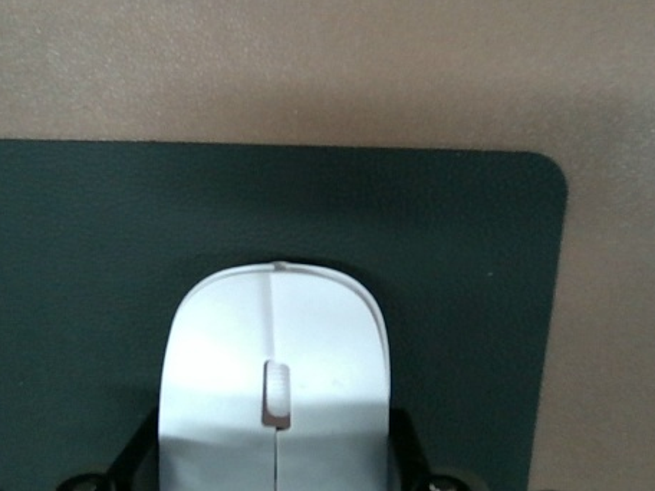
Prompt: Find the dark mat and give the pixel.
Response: (65, 267)

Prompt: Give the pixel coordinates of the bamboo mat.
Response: There isn't a bamboo mat in this view.

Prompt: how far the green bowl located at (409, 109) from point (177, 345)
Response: I don't see the green bowl anywhere in the frame.

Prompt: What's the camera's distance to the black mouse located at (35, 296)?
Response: No black mouse in view, so I can't say.

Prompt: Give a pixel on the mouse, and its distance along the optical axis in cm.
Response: (277, 396), 13.0 cm

